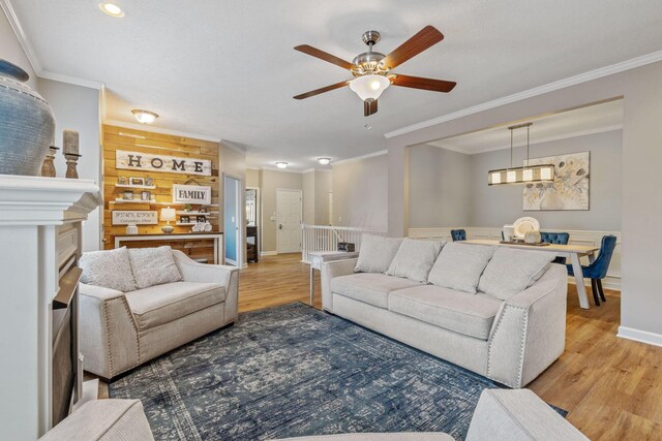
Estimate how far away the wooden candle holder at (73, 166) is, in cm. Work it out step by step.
Edge pixels: (72, 153), (72, 178)
Actual size ≈ 10.9 cm
Size in pixels = 178 - 153 = 25 px
Focal length ≈ 300 px
Depth = focal length × actual size / size in pixels = 300 × 10.9 / 25 = 130.8 cm
